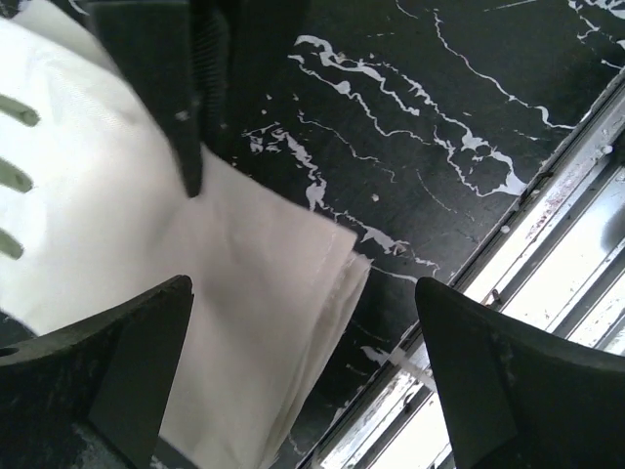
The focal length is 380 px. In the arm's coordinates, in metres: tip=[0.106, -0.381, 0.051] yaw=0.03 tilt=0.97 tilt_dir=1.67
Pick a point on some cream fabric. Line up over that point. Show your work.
Cream fabric: at (107, 225)
Where the gripper would land: (313, 283)
Gap right in the picture ~ -0.097 m
Gap up in the picture ~ 0.027 m
Picture right, in the arm's axes = (cos(yaw), sin(yaw)) = (cos(0.03), sin(0.03)) = (1.000, 0.030)
Picture up, in the arm's axes = (-sin(yaw), cos(yaw)) = (-0.030, 1.000)
Move = gap right * picture right + gap up * picture up = -0.097 * (1.000, 0.030) + 0.027 * (-0.030, 1.000) = (-0.098, 0.024) m
Goal = tip + move = (0.106, -0.381) + (-0.098, 0.024) = (0.008, -0.357) m
Distance to move = sqrt((-0.098)**2 + 0.024**2) = 0.101 m
Lined up already (within 0.02 m)? 0.101 >= 0.02, so no
